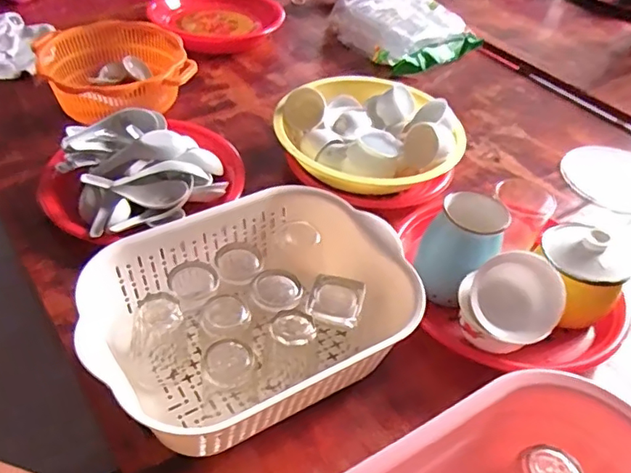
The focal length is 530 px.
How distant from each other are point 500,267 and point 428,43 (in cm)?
59.5

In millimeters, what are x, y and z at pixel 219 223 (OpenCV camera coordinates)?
(-102, -13, 550)

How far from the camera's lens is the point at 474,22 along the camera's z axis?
113.7 cm

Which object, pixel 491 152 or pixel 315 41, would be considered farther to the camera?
pixel 315 41

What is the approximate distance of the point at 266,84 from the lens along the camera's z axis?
939 millimetres

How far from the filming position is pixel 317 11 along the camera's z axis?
3.979 feet

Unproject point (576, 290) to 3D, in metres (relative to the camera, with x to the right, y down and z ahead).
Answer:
(0.266, 0.057, 0.571)

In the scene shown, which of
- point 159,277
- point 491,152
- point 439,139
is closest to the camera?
point 159,277

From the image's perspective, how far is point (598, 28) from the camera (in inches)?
46.87

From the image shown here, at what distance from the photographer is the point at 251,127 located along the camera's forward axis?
33.08 inches

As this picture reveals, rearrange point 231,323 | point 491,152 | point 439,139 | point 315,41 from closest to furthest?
1. point 231,323
2. point 439,139
3. point 491,152
4. point 315,41

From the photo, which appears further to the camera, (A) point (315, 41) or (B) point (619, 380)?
(A) point (315, 41)

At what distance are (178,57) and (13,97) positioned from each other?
0.33 m

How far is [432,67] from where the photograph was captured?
101.8cm

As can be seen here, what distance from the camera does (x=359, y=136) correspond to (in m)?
0.72

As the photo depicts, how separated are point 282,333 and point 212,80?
63.0 cm

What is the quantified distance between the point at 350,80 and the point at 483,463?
1.851 ft

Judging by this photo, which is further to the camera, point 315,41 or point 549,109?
point 315,41

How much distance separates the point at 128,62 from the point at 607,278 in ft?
2.53

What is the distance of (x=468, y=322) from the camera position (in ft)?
1.75

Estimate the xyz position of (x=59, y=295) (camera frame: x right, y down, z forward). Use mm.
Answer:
(-288, 66, 566)

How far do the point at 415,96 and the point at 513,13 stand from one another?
1.820 ft

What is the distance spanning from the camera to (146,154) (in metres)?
0.65
